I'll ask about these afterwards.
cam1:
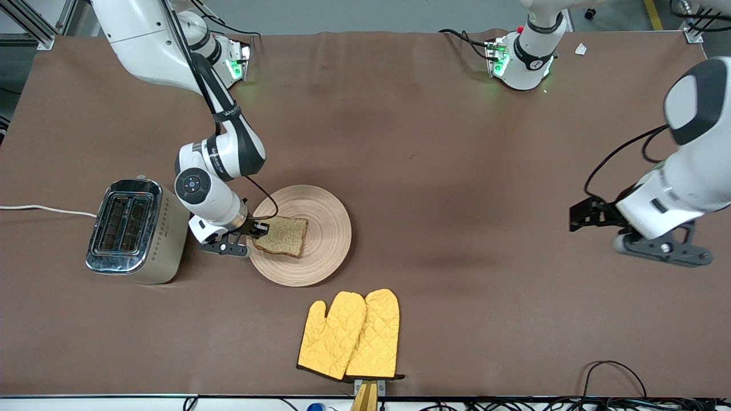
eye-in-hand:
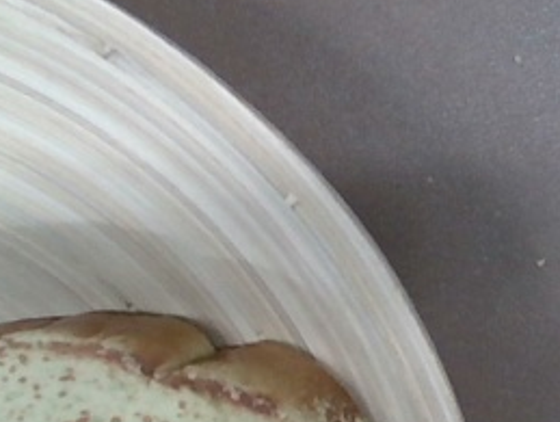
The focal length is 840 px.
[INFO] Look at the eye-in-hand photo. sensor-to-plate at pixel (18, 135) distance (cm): 17.4
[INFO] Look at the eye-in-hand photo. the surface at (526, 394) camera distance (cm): 19.1
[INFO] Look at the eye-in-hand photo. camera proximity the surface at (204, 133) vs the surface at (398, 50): surface at (204, 133)
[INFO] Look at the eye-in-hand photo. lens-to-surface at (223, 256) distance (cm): 16.9
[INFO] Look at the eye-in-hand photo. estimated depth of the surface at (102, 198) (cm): 17.3
